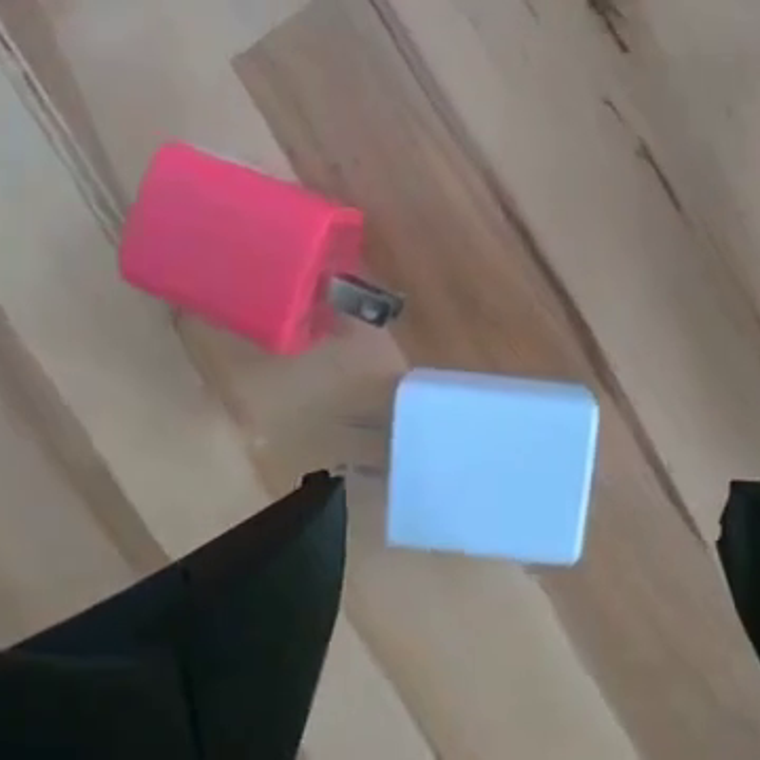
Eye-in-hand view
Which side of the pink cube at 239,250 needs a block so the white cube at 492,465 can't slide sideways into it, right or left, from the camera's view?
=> right
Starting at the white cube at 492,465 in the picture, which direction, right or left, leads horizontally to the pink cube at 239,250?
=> left
